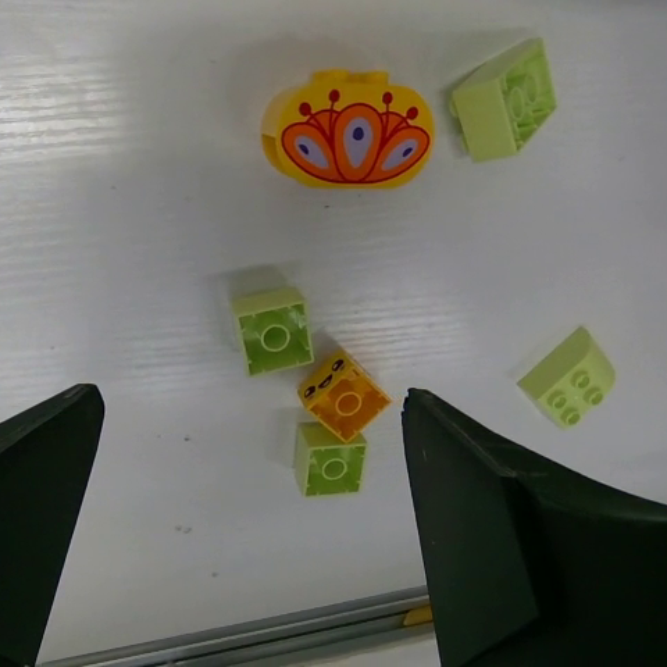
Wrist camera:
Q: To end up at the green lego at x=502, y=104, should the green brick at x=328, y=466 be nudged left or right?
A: Right
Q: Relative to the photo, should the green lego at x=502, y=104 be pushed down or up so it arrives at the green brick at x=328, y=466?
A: Down
